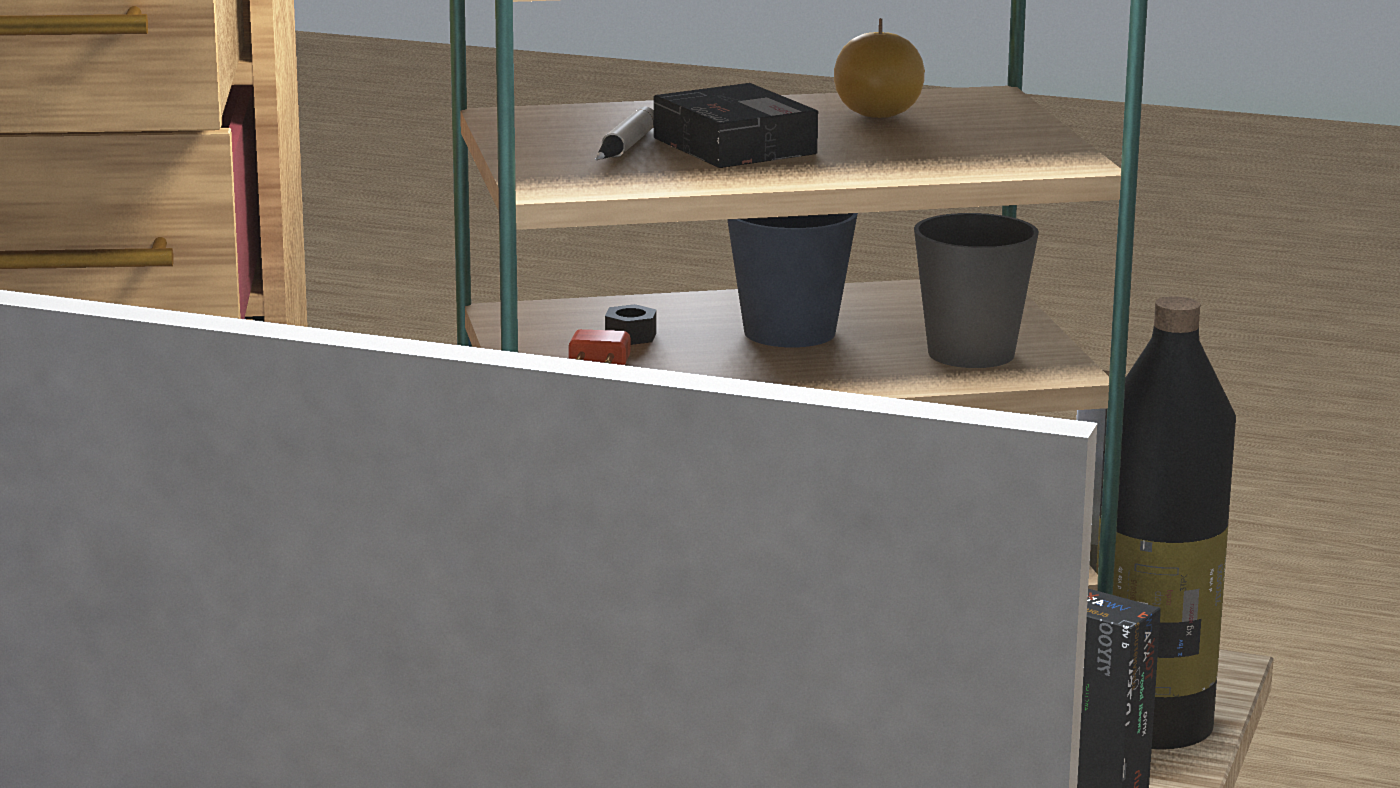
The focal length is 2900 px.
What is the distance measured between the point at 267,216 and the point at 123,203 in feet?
0.473

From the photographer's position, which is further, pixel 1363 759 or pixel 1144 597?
pixel 1363 759

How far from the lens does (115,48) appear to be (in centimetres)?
166.2

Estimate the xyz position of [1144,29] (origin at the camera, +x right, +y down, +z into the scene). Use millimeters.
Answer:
(271, -222, 1767)

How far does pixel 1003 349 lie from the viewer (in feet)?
6.160

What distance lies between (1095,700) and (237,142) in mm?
645

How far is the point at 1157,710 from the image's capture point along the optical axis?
200.1cm

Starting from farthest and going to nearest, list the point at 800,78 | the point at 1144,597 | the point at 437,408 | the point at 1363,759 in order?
the point at 800,78, the point at 1363,759, the point at 1144,597, the point at 437,408

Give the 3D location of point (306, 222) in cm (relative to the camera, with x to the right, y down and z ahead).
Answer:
(-74.4, -32.4, 547.7)

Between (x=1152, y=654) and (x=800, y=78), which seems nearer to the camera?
(x=1152, y=654)

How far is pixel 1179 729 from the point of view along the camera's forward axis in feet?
6.587

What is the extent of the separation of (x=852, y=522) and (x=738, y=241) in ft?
1.954

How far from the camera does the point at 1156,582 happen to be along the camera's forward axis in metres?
1.969

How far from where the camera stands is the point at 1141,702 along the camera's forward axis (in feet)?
5.979

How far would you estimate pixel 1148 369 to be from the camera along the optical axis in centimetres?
194.7

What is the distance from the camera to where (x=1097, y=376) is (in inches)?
73.35

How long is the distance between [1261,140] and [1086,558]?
4935 millimetres
